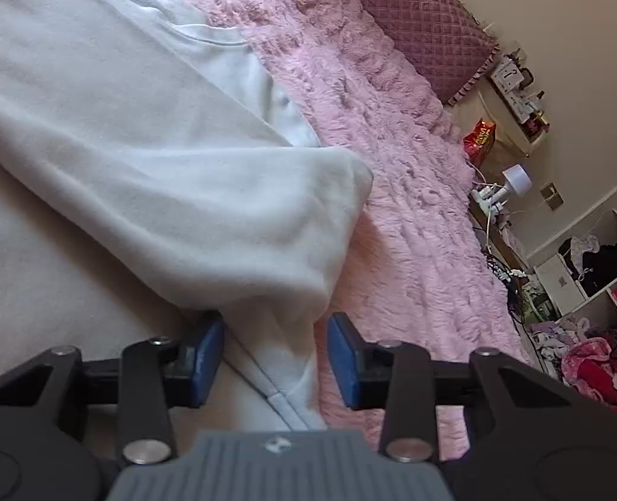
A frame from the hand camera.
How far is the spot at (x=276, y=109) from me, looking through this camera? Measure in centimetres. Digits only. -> 33.5
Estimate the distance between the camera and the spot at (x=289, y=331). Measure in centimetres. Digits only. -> 15.1
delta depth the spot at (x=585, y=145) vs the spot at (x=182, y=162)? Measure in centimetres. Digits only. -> 197.5
